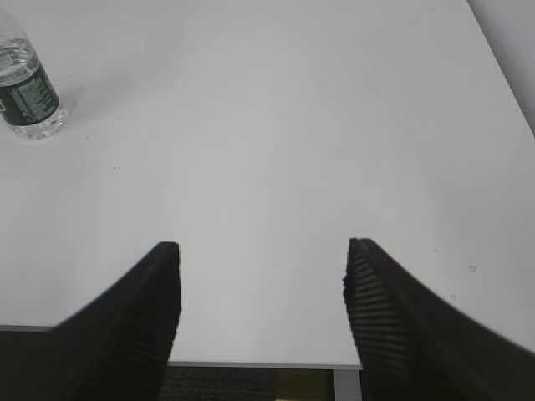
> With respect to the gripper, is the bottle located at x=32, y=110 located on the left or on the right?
left
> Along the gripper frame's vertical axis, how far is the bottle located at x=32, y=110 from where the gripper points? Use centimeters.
down: 2.8
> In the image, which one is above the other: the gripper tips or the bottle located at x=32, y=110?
the bottle located at x=32, y=110
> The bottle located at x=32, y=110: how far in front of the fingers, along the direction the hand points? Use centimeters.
30.7
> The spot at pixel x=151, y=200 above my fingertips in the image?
yes
